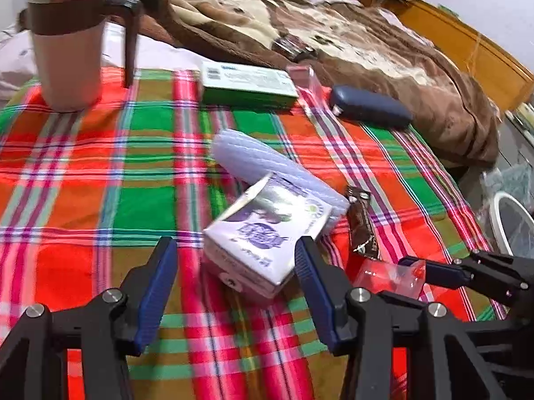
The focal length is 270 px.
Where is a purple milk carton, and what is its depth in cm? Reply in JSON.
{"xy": [250, 244], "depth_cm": 13.7}
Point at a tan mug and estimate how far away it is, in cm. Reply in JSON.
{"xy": [69, 7], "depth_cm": 16.3}
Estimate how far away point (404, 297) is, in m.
0.125
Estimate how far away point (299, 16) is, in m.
1.092
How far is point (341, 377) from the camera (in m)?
0.124
